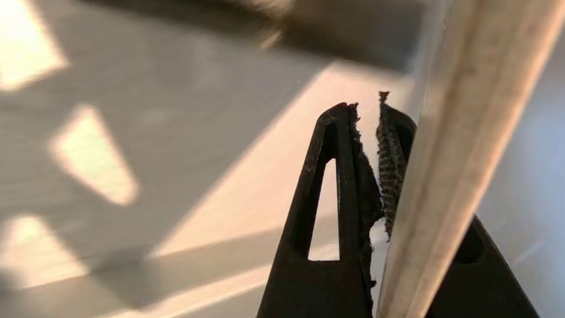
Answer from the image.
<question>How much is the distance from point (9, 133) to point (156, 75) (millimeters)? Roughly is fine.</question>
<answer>77 millimeters</answer>
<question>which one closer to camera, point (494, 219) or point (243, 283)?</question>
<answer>point (243, 283)</answer>
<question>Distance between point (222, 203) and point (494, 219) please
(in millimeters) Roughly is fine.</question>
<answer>381 millimeters</answer>
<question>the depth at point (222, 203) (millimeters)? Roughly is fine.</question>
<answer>353 millimeters</answer>
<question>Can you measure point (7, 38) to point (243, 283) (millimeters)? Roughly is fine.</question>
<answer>218 millimeters</answer>
